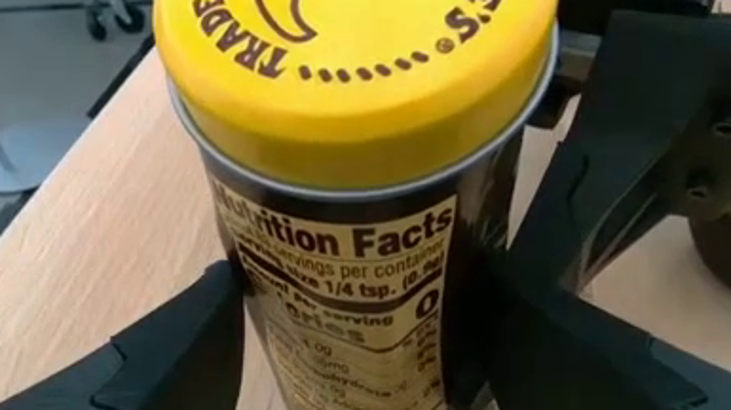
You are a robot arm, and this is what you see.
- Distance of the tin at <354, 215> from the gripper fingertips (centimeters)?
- Approximately 4.2 centimeters.
